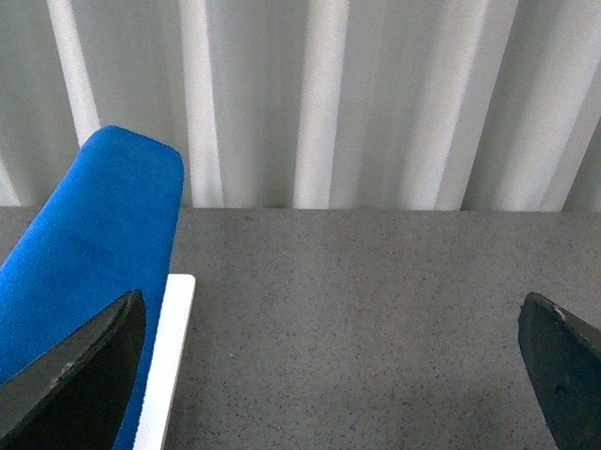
Looking at the desktop at (x=356, y=324) and the spot at pixel (x=219, y=250), what sits nearer the lens is the desktop at (x=356, y=324).
Of the spot at pixel (x=275, y=429) and the spot at pixel (x=94, y=66), nearest the camera position is the spot at pixel (x=275, y=429).
As far as I can tell, the spot at pixel (x=373, y=186) is 0.678 metres from the camera.
Of the spot at pixel (x=308, y=23) and the spot at pixel (x=512, y=137), the one with the larger depth is the spot at pixel (x=512, y=137).
The camera is separated from the spot at pixel (x=266, y=79) by 0.575 metres.
The direct distance between the spot at pixel (x=219, y=250) and the desktop at (x=356, y=324) works out to 0.196 metres.
